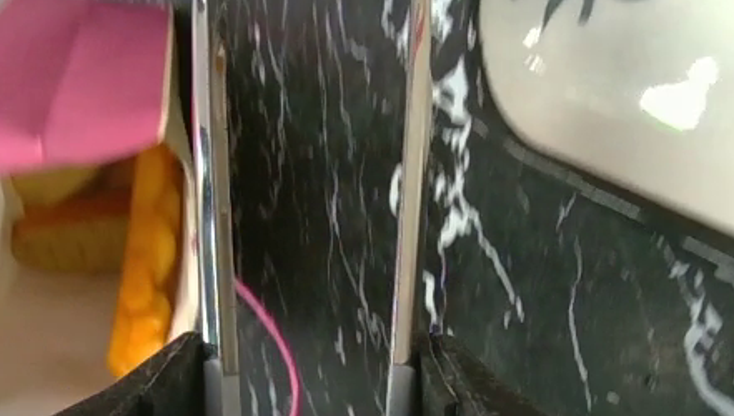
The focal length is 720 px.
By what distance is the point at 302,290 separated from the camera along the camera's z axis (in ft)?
1.298

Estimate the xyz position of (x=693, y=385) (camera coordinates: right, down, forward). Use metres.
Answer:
(0.089, 0.049, 0.196)

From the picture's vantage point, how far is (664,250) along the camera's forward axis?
7.96 inches

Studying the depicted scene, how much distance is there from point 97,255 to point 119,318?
0.146 feet

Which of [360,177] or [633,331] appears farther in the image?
[360,177]

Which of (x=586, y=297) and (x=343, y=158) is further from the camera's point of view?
(x=343, y=158)

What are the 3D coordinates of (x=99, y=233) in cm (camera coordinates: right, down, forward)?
(-16.3, 1.6, 43.5)

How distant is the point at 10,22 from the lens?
0.389m

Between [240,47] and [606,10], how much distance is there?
10.91 inches

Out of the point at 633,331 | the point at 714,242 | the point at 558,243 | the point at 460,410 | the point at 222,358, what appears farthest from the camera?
the point at 558,243

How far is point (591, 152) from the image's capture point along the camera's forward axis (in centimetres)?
20.9

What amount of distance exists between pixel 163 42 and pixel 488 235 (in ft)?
0.675

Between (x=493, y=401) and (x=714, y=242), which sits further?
(x=714, y=242)

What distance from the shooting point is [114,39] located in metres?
0.371

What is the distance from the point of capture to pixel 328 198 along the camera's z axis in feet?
1.193

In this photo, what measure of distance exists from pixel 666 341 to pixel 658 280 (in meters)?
0.018

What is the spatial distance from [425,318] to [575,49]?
0.423ft

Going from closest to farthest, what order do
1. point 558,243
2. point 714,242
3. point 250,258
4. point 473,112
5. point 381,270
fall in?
point 714,242 < point 558,243 < point 473,112 < point 381,270 < point 250,258

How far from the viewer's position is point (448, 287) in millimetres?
286

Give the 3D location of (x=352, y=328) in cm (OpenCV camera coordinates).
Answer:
(-0.8, 6.0, 35.3)

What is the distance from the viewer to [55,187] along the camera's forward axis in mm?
423

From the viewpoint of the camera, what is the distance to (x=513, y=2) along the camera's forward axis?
0.233m

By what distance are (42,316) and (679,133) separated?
0.358 m
